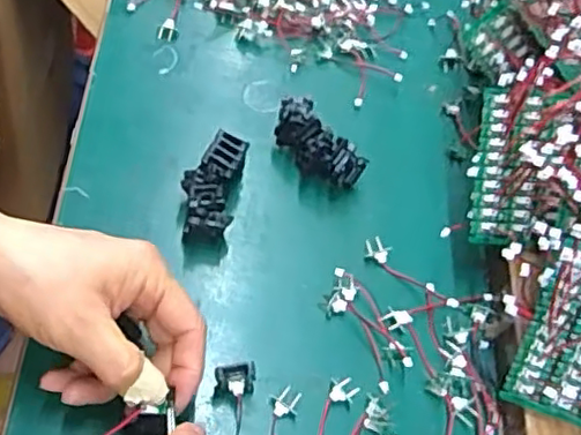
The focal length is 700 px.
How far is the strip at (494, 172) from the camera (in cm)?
37.2
